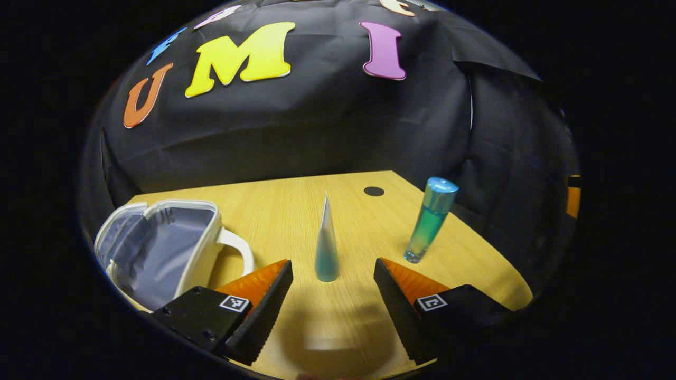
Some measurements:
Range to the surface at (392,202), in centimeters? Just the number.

39.2

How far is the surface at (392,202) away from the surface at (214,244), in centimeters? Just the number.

37.6

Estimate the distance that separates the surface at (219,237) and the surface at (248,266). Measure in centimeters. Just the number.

8.3

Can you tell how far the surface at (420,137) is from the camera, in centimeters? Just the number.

54.2

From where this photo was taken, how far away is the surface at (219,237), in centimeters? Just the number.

19.8

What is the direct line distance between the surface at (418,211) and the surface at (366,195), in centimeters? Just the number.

13.9

